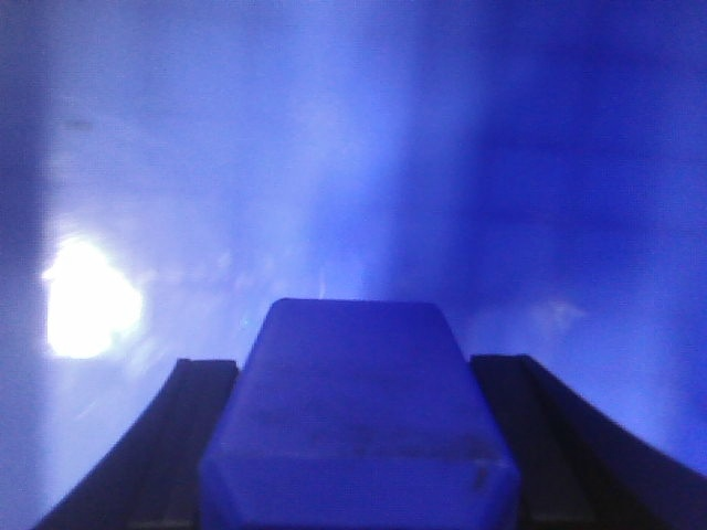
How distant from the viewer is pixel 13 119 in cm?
18.4

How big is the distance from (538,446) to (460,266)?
0.406ft

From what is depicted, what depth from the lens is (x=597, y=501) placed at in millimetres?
75

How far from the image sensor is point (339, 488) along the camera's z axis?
6.8 centimetres

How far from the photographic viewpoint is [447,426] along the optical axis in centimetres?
7.8

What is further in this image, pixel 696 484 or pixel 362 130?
pixel 362 130

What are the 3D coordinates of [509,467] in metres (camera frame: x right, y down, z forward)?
(0.020, 0.028, 0.071)

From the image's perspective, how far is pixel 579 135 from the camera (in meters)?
0.206

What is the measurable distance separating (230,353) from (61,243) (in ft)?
0.229

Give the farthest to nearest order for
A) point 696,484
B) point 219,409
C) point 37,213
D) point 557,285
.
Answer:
1. point 557,285
2. point 37,213
3. point 219,409
4. point 696,484

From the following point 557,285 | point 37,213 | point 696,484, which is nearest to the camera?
point 696,484

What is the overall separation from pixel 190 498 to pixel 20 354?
0.152 meters

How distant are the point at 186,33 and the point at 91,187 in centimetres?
6.2

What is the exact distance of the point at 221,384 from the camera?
9.9 centimetres

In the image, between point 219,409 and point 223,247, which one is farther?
point 223,247

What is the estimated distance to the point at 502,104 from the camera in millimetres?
202

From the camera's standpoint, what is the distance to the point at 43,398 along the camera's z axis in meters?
0.195

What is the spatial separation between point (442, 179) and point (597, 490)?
5.51 inches

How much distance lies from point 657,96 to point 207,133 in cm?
16.7

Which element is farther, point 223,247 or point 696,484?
point 223,247

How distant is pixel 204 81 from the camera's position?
0.189 metres

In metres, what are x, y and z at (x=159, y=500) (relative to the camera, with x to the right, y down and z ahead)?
(-0.026, 0.034, 0.075)

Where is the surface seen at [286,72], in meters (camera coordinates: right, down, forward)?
(-0.023, -0.061, 0.192)
